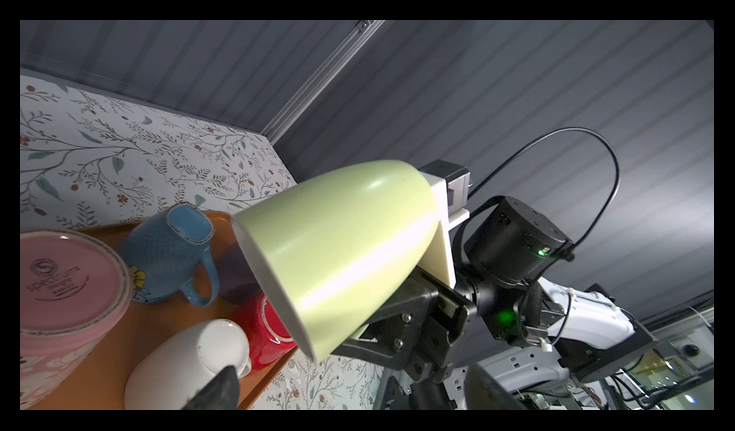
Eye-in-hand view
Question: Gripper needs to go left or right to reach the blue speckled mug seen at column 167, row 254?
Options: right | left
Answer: left

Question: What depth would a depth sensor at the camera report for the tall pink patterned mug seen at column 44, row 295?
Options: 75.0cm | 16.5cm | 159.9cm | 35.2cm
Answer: 16.5cm

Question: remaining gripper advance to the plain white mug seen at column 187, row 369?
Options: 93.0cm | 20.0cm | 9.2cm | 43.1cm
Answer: 9.2cm

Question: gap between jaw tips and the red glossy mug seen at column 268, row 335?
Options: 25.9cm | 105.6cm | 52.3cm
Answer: 25.9cm

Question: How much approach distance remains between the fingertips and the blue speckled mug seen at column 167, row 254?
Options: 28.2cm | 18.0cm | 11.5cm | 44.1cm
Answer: 18.0cm

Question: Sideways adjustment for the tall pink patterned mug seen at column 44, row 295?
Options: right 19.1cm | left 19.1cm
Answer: left 19.1cm

